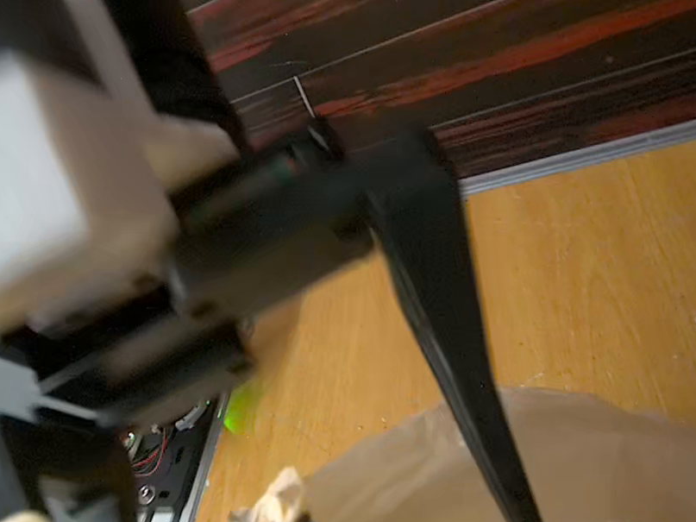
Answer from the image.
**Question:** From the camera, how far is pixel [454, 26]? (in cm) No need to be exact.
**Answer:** 63

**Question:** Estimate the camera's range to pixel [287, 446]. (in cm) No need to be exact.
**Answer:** 51

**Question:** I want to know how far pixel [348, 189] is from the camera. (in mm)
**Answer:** 126

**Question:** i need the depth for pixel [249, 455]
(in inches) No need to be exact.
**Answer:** 20

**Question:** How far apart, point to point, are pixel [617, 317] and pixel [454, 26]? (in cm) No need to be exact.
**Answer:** 32

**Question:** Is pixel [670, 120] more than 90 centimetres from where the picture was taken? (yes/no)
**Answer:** no

